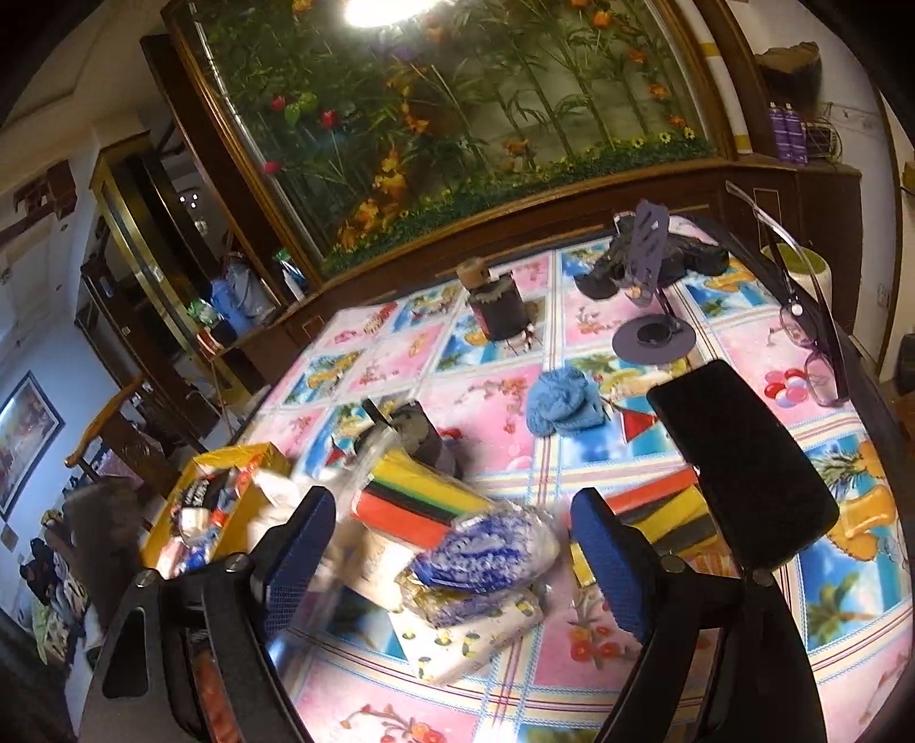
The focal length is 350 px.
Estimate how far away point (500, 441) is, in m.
0.285
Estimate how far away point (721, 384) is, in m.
0.203
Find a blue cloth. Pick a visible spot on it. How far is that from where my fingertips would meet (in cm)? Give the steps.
Where the fingertips would meet: pixel (454, 491), depth ~ 12.9 cm
Blue cloth: pixel (564, 400), depth ~ 23.2 cm
Ahead = object depth - fingertip depth = 23.2 - 12.9 = 10.3 cm
Right of the fingertips ~ 7.6 cm
Down from the fingertips ~ -3.2 cm
Straight-line distance = sqrt(ahead**2 + right**2 + down**2) = sqrt(10.3**2 + 7.6**2 + (-3.2)**2) = 13.2 cm
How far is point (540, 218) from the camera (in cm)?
110.3
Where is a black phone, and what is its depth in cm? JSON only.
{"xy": [744, 491], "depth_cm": 14.4}
